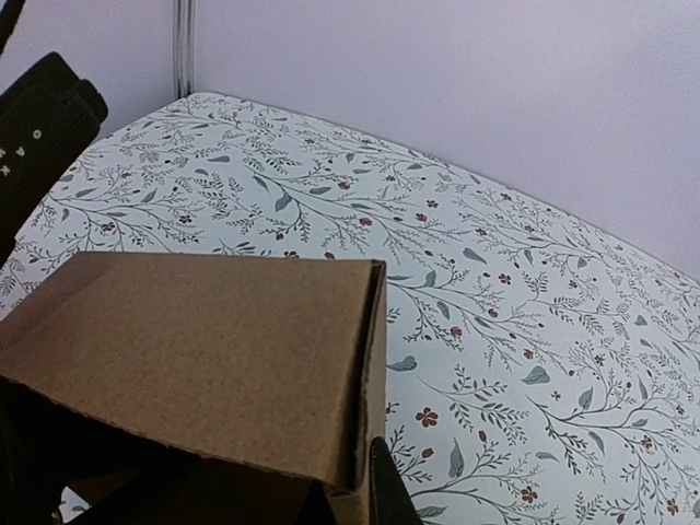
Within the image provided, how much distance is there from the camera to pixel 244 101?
0.64 meters

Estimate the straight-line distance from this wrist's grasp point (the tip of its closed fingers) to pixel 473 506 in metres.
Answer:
0.19

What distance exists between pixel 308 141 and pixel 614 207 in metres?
0.51

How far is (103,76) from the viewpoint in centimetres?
46.9

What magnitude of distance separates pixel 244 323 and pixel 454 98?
1.801ft

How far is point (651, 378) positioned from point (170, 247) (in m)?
0.55

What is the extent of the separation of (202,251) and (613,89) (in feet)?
1.90

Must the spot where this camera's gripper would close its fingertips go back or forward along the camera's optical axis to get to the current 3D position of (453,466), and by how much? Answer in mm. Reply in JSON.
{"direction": "forward", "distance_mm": 145}

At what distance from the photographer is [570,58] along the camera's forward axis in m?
0.41

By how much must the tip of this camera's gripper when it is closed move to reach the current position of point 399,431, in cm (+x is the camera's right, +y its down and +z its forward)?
(3.4, 7.3, 16.1)

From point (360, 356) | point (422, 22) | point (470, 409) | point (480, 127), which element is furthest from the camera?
point (480, 127)

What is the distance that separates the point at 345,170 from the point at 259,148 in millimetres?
130

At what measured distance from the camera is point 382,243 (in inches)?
15.88

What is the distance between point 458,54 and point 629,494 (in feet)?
1.89

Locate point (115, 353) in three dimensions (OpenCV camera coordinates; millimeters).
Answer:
(-46, 18, 62)

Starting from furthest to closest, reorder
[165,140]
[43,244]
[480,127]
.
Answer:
1. [480,127]
2. [165,140]
3. [43,244]

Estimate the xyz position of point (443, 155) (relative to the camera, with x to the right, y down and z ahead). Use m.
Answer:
(0.151, -0.171, 0.584)

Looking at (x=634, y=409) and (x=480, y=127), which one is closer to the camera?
(x=634, y=409)

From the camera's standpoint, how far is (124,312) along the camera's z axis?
2.90 inches

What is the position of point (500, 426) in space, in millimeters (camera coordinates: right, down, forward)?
(121, 134, 266)

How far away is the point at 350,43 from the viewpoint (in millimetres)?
522

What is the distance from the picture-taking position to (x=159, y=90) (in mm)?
612

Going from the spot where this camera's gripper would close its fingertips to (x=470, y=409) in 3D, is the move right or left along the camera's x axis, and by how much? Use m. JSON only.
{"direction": "right", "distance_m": 0.095}

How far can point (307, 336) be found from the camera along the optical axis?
0.07 m

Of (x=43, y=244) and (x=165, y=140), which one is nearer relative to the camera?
(x=43, y=244)

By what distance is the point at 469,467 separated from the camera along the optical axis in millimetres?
238

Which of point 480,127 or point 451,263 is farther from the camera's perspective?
point 480,127
